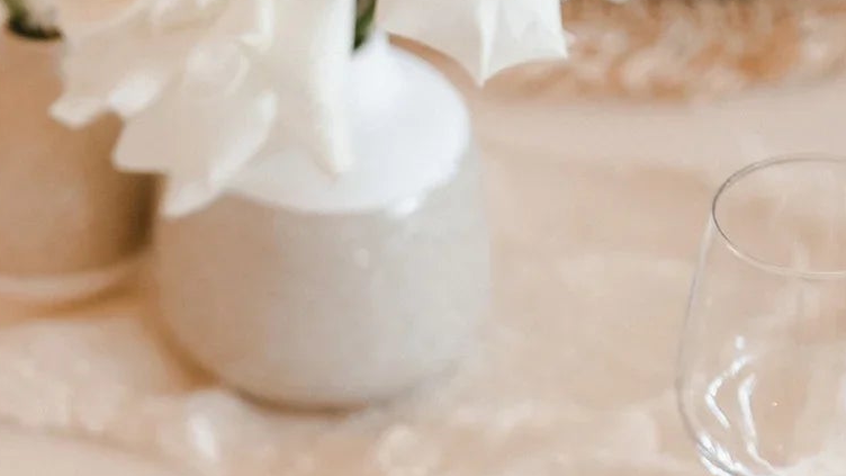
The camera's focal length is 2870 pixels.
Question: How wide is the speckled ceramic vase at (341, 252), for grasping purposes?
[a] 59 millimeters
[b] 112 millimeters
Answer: [b]

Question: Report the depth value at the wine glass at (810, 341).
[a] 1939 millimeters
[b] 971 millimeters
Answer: [b]

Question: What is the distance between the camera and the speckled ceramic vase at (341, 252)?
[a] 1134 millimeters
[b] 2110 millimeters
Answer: [a]

